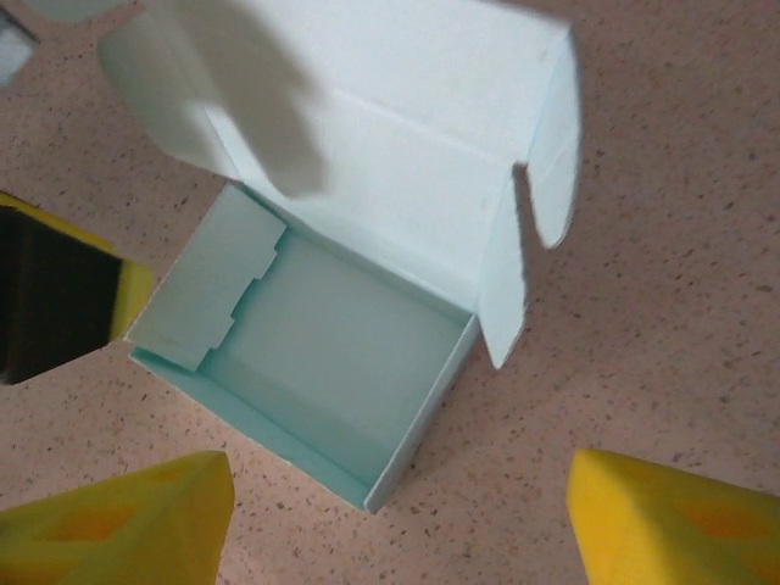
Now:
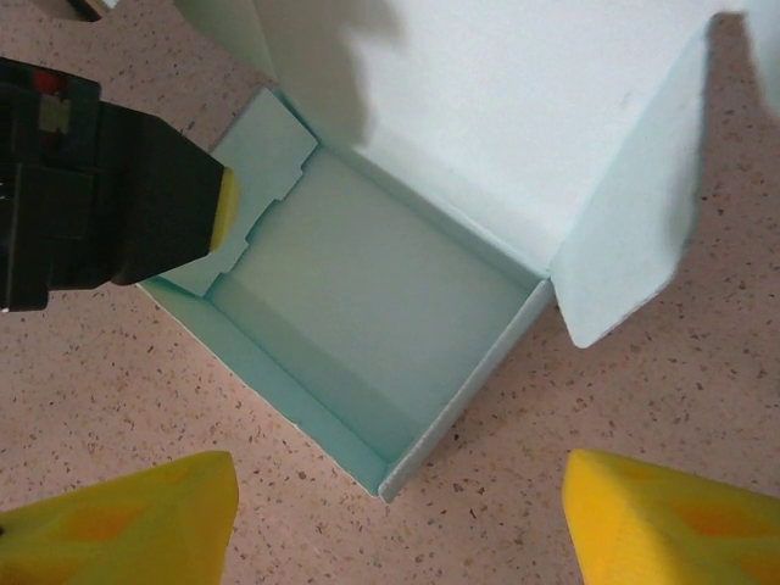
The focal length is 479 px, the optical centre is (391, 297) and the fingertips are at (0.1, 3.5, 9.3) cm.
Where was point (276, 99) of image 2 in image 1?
[242, 193]
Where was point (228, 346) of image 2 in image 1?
[216, 401]
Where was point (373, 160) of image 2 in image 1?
[331, 237]
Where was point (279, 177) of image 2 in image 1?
[255, 258]
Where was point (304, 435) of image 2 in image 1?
[284, 466]
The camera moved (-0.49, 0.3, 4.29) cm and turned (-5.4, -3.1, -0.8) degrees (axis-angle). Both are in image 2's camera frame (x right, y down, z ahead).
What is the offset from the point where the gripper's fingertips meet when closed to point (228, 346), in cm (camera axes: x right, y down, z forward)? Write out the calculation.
In image 1: (216, 401)
Lens distortion: small
Corrected for the turn = (216, 401) rotated by (5.4, 3.1, 0.8) degrees = (246, 351)
Shift in x = 246 - 228 = 18 px
Pixels from centre = 246 - 391 = -145 px
Depth = (focal length · move right - pixels from centre · move ahead) / shift = (479 · (-0.49) - (-145) · 4.29) / 18 = (-234.71 - (-622.05)) / 18 = 387.34 / 18 = 21.5 cm
Right of the camera = (x - centre x) · depth / focal length = (228 - 391) · 21.5 / 479 = -7.3 cm
Down from the camera = (y - centre y) · depth / focal length = (346 - 297) · 21.5 / 479 = 2.2 cm
From the fingertips = (right, down, depth) - fingertips = (-7.3, 2.2, 21.5) - (0.1, 3.5, 9.3) = (-7.4, -1.3, 12.2) cm
Between the fingers? no
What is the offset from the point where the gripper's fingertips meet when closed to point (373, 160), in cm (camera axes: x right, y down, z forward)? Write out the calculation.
In image 1: (331, 237)
Lens distortion: small
Corrected for the turn = (331, 237) rotated by (5.4, 3.1, 0.8) degrees = (358, 190)
Shift in y = 190 - 160 = 30 px
Pixels from centre = 190 - 297 = -107 px
Depth = (focal length · move down - pixels from centre · move ahead) / shift = (479 · 0.3 - (-107) · 4.29) / 30 = (143.7 - (-459.03)) / 30 = 602.73 / 30 = 20.1 cm
Right of the camera = (x - centre x) · depth / focal length = (373 - 391) · 20.1 / 479 = -0.8 cm
Down from the camera = (y - centre y) · depth / focal length = (160 - 297) · 20.1 / 479 = -5.7 cm
From the fingertips = (right, down, depth) - fingertips = (-0.8, -5.7, 20.1) - (0.1, 3.5, 9.3) = (-0.9, -9.2, 10.8) cm
Between the fingers? no
